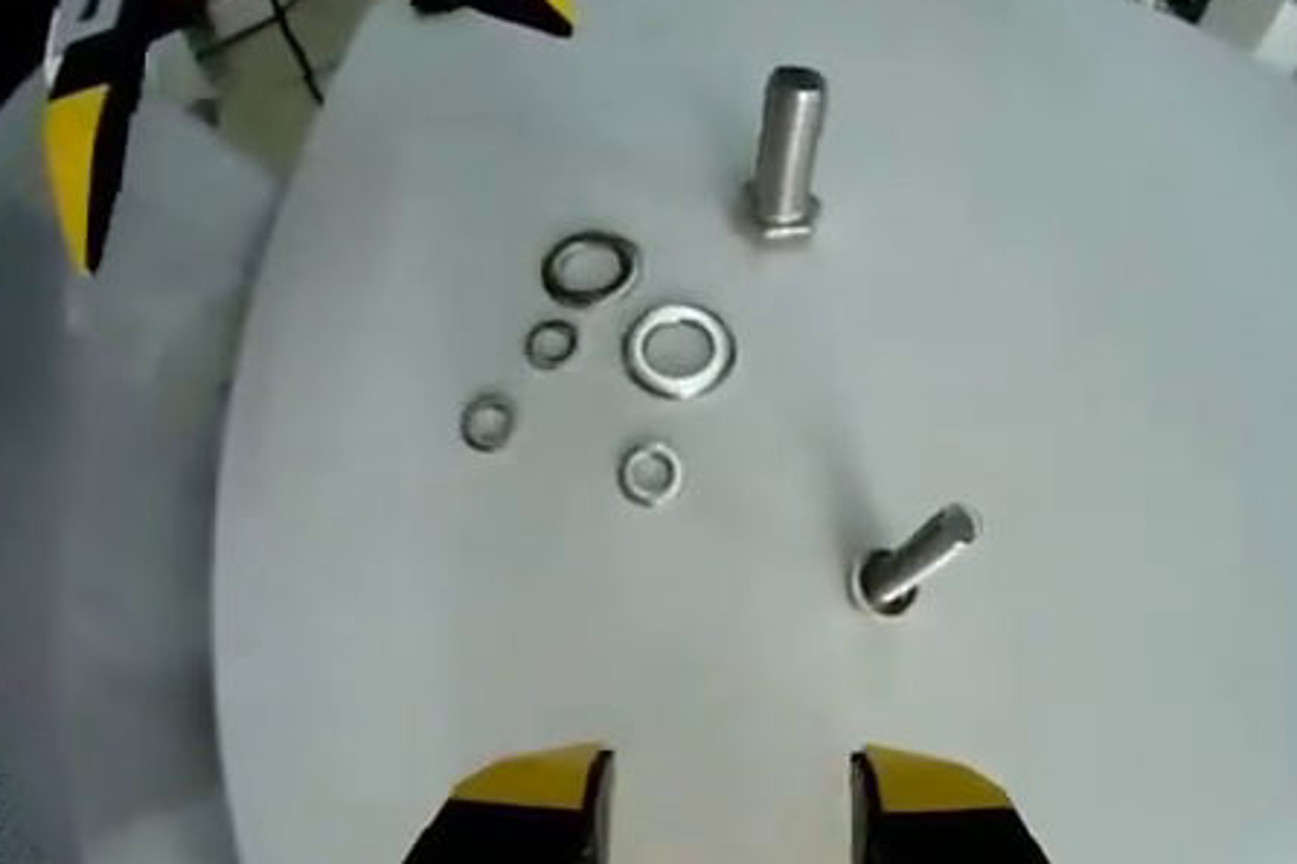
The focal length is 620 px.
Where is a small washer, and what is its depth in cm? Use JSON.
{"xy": [676, 385], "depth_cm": 19.0}
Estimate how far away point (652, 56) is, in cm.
26.5
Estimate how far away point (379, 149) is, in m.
0.24
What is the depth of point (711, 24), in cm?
28.0
